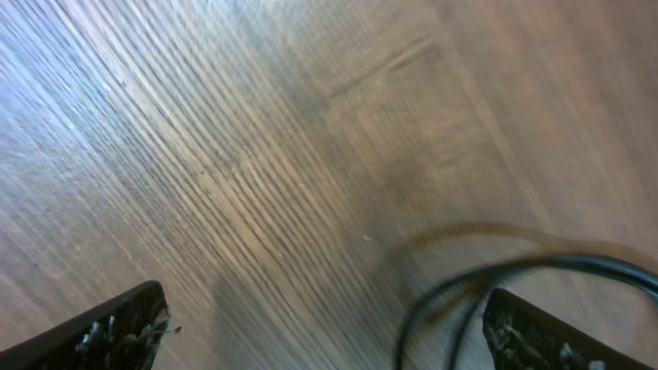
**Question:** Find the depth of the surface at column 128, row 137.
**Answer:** 115 mm.

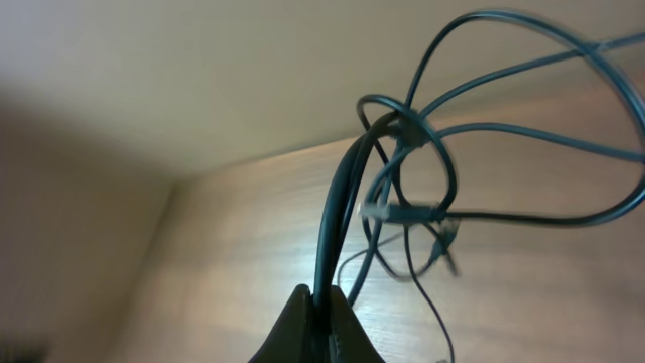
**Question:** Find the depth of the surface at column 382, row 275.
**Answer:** 490 mm.

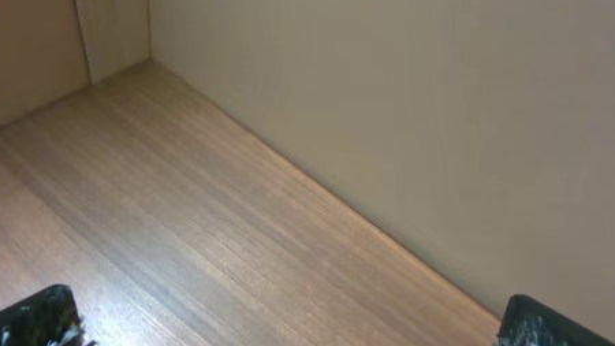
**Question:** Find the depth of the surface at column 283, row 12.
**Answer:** 508 mm.

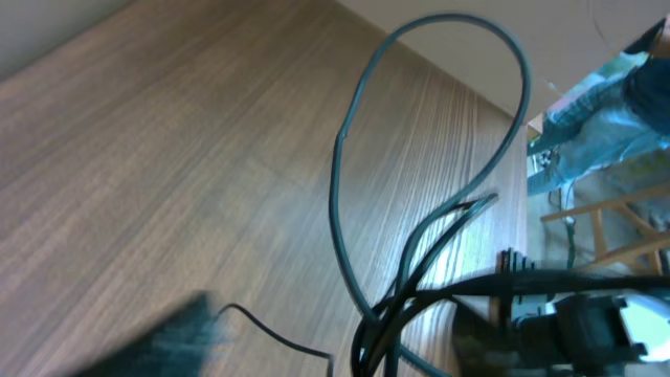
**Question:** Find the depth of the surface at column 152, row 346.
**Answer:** 62 mm.

